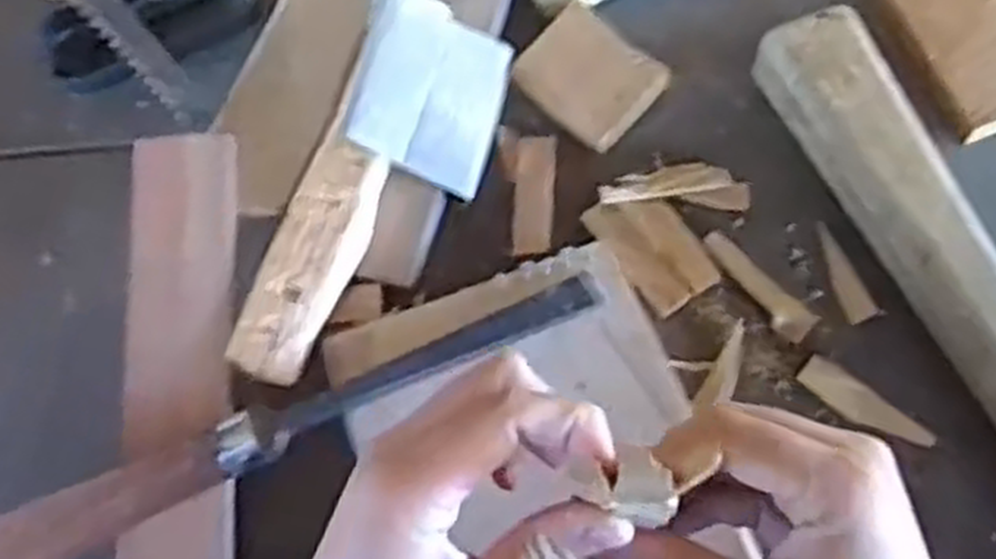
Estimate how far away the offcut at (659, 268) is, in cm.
52.9
